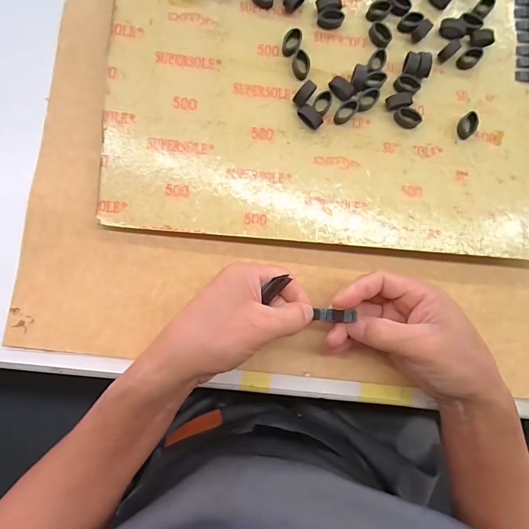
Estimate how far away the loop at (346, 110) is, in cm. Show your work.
Endpoints: (334, 123), (357, 100)
Actual size ≈ 2.7 cm
Apparent size = √((357 − 334)² + (123 − 100)²) = 33 px
Focal length ≈ 380 px
Depth = focal length × actual size ÷ apparent size = 380 × 2.7 ÷ 33 = 31.1 cm
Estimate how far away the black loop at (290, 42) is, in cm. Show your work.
Endpoints: (295, 28), (287, 57)
Actual size ≈ 2.5 cm
Apparent size = √((295 − 287)² + (57 − 28)²) = 30 px
Depth = focal length × actual size ÷ apparent size = 380 × 2.5 ÷ 30 = 31.7 cm
